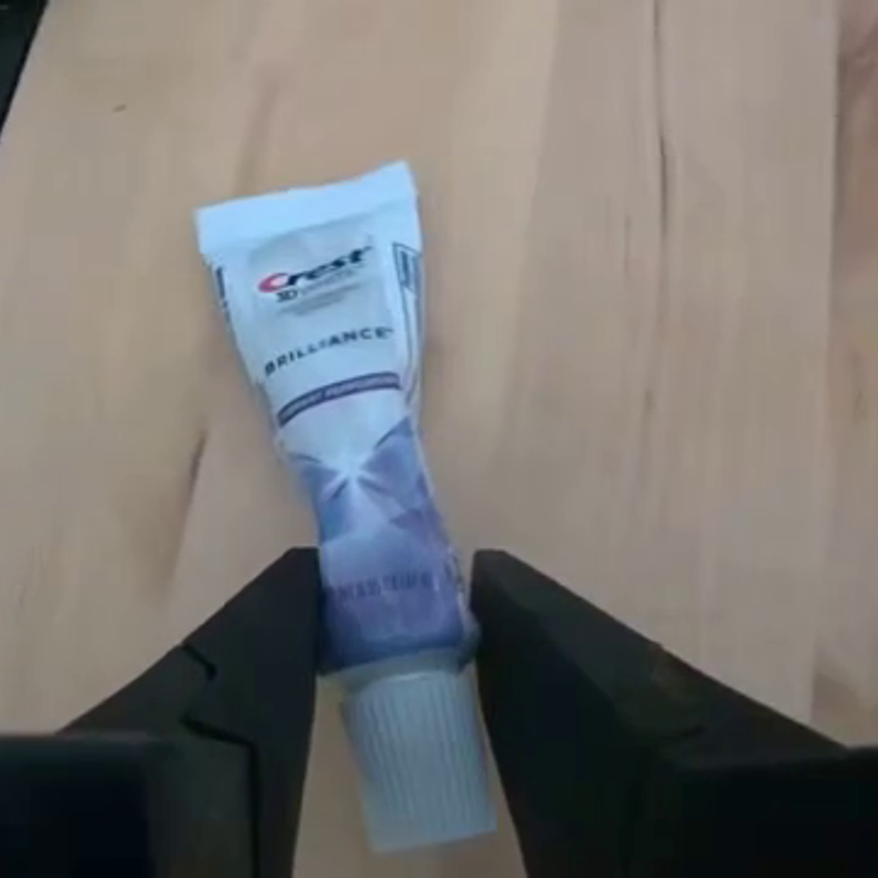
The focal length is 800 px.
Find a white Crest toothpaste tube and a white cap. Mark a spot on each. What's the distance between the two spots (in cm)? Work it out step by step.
White Crest toothpaste tube: pixel (340, 418), depth ~ 10.7 cm
White cap: pixel (410, 747), depth ~ 9.3 cm
Gap in the image plane ~ 4.0 cm
Depth gap = 10.7 - 9.3 = 1.4 cm
Straight-line distance = sqrt(gap in the image plane**2 + depth gap**2) = sqrt(4.0**2 + 1.4**2) = 4.2 cm
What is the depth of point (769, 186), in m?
0.127
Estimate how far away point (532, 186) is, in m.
0.134
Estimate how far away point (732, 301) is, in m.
0.123
